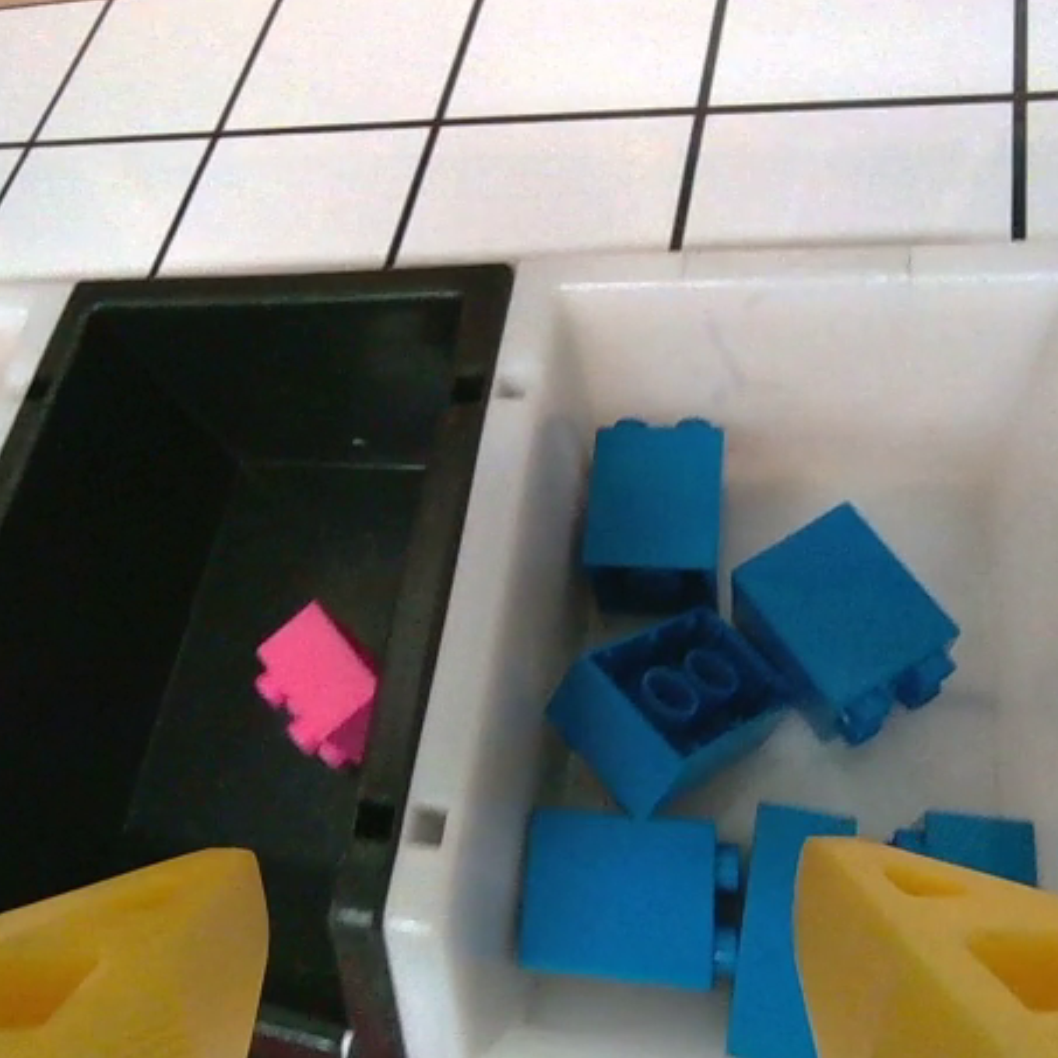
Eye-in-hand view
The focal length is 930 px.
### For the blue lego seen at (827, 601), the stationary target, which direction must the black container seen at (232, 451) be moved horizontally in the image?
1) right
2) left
1

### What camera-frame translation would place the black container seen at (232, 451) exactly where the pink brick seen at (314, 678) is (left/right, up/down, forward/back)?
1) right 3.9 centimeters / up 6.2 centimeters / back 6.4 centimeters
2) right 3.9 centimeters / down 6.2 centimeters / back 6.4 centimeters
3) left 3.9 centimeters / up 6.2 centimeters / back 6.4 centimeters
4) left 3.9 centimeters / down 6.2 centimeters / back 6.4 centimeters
2

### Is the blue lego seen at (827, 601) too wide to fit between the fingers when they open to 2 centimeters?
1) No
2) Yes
2

